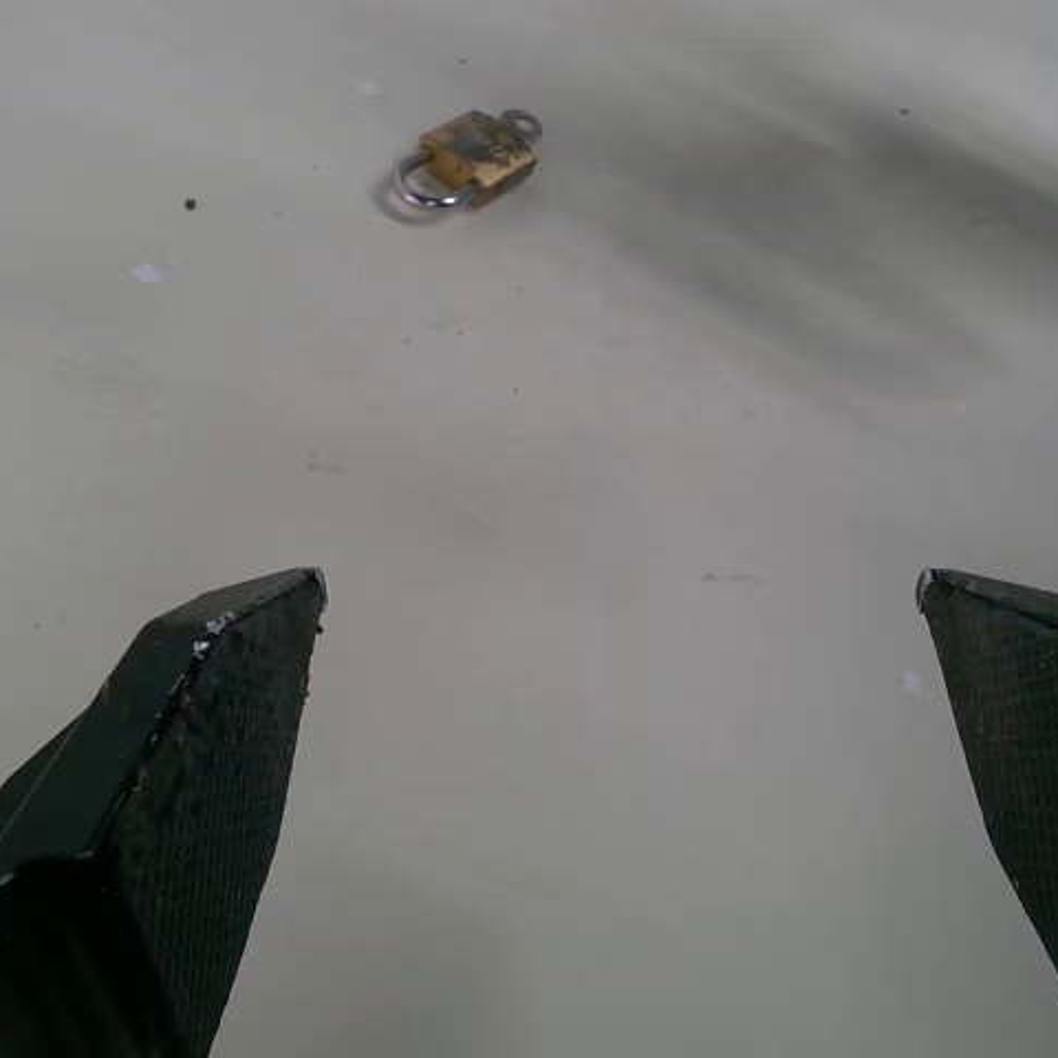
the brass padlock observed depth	22.4 centimeters
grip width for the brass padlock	2.3 centimeters
